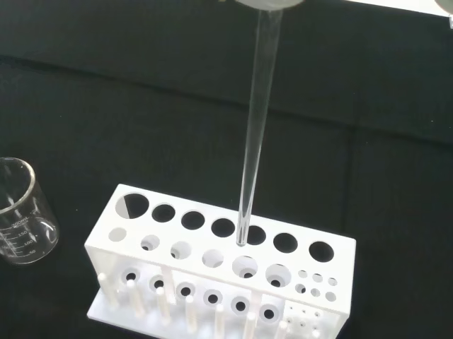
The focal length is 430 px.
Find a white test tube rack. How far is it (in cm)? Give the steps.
Pixel: (263, 291)
Edges: (85, 248), (349, 310)
Apparent size = √((349 − 85)² + (310 − 248)²) = 271 px
True size ≈ 22.9 cm
Depth = focal length × true size ÷ apparent size = 430 × 22.9 ÷ 271 = 36.3 cm
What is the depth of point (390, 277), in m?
0.47
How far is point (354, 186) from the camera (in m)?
0.55
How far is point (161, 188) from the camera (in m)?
0.54
